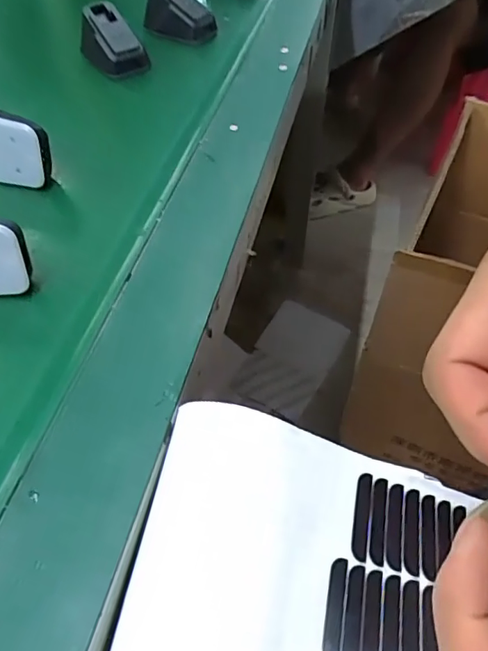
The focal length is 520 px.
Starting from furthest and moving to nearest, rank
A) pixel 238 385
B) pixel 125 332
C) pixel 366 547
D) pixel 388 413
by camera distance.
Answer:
pixel 238 385 > pixel 388 413 > pixel 125 332 > pixel 366 547

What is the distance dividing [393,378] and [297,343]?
17.40 inches

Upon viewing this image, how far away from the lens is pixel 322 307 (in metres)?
1.282

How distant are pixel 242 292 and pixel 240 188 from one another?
833mm

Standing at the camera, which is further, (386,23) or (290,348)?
(290,348)

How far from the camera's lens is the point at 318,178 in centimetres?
143.3

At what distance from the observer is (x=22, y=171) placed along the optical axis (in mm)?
355

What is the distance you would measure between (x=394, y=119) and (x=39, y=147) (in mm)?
1277

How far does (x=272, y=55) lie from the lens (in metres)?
0.477

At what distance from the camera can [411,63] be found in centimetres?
131.8

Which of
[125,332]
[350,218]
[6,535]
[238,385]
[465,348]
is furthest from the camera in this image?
[350,218]

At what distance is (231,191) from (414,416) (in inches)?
19.38

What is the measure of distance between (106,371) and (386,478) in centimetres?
14.6

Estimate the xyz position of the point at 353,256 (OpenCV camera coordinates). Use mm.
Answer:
(280, -175, 1341)

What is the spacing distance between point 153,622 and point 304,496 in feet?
0.258

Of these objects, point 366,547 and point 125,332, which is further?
point 125,332

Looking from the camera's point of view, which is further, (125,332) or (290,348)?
(290,348)

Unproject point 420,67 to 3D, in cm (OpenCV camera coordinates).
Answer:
(42.2, -61.7, 125.5)

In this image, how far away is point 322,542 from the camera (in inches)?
8.72

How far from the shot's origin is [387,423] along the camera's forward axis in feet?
2.502

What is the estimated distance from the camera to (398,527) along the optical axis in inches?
9.48

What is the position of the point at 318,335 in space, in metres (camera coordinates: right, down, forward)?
(0.162, 0.022, 1.138)

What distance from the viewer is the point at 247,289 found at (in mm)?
1224
